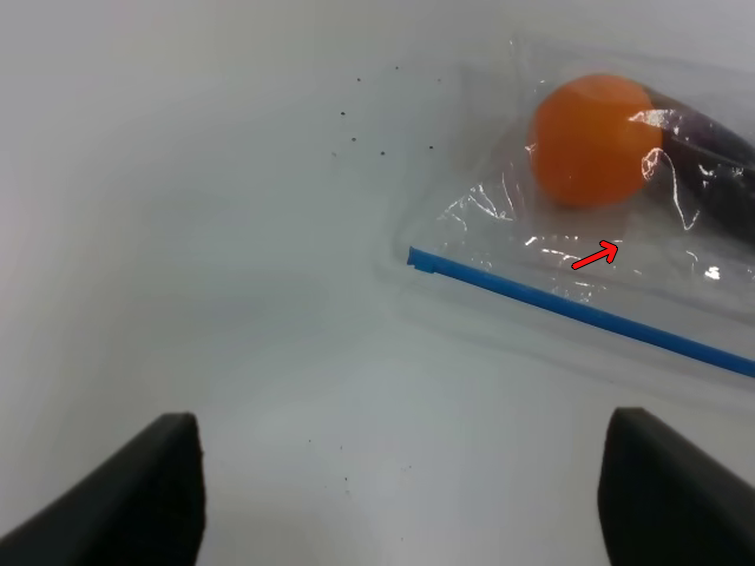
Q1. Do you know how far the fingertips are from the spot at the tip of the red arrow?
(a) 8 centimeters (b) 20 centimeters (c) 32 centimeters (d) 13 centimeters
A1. c

